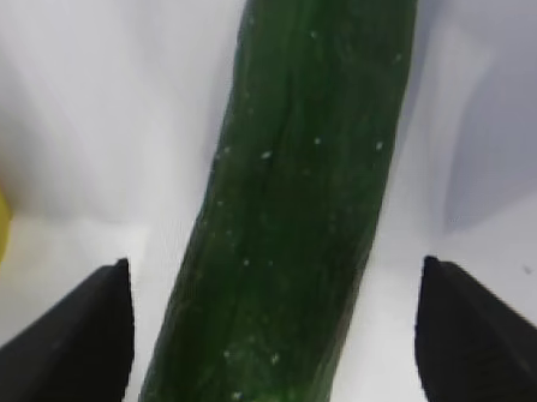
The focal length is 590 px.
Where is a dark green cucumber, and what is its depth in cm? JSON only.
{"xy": [236, 390], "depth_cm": 11.3}
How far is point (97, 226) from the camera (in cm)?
16.0
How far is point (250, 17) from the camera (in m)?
0.118
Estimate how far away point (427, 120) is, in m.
0.138
